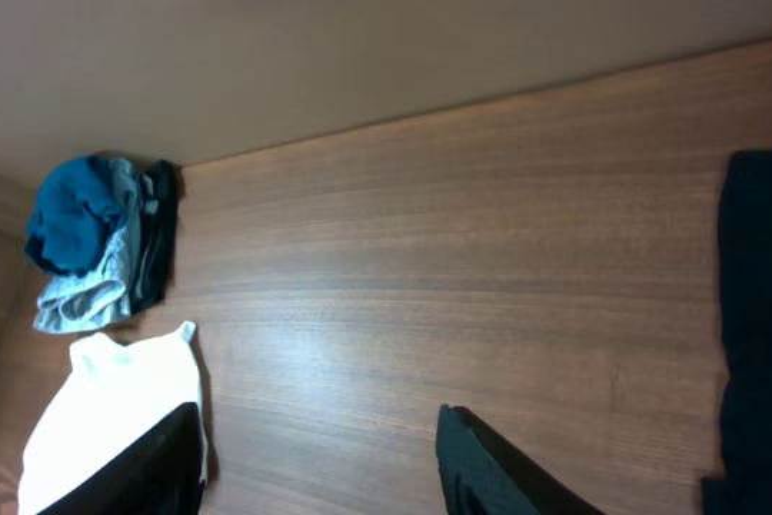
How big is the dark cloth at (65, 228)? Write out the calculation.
Physical span ≈ 20.2 cm
Opposite edges: (41, 268), (107, 164)
Apparent span = √((107 − 41)² + (268 − 164)²) = 123 px
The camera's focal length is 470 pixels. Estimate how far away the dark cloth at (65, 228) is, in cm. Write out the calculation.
Depth = focal length × physical span / apparent span = 470 × 20.2 / 123 = 77.2 cm
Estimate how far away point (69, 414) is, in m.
0.712
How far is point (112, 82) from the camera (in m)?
0.610
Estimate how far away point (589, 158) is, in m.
0.465
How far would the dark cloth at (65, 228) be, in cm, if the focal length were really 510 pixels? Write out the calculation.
Depth = focal length × physical span / apparent span = 510 × 20.2 / 123 = 83.8 cm
